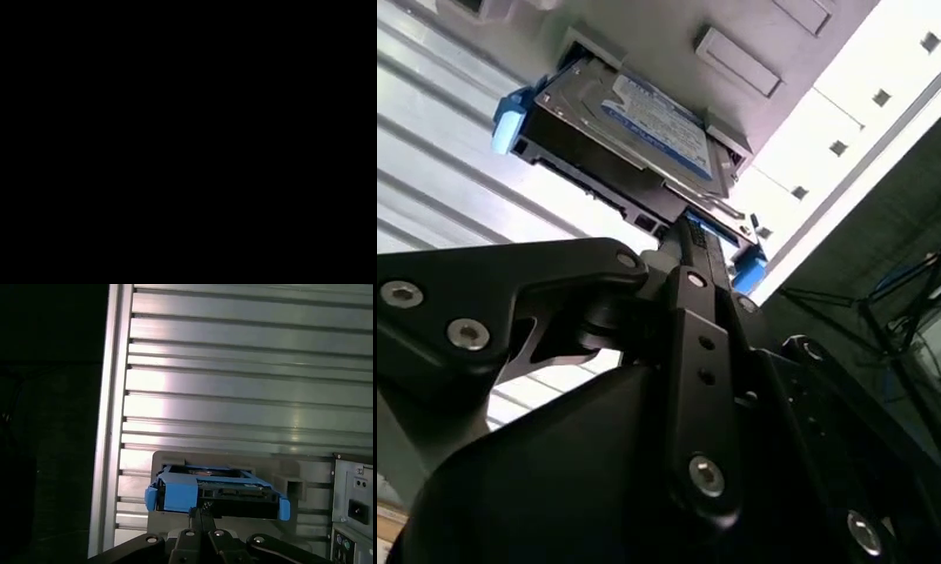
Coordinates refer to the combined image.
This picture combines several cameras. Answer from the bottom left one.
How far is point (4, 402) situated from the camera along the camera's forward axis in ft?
3.65

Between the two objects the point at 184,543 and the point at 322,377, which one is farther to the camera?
the point at 322,377

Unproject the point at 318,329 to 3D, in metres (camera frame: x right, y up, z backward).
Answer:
(0.202, 0.147, -0.347)

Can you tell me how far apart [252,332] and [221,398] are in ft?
0.36

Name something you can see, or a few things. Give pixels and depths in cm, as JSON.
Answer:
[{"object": "disk", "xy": [216, 490], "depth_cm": 18.9}]

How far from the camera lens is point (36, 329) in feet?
3.85

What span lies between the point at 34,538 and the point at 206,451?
122.9 centimetres

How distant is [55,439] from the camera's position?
45.03 inches

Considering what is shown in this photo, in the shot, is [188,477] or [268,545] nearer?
[268,545]

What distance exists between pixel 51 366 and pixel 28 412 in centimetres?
25.9

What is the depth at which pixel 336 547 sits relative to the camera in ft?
1.04

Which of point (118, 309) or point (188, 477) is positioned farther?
point (118, 309)

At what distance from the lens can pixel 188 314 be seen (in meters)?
0.35

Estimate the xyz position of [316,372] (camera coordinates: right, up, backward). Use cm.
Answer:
(19.6, 8.2, -34.6)

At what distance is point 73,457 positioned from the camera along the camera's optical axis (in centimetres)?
114.3

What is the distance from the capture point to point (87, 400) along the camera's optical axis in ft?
3.78

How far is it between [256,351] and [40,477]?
3.964ft

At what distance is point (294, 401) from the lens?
1.132 feet
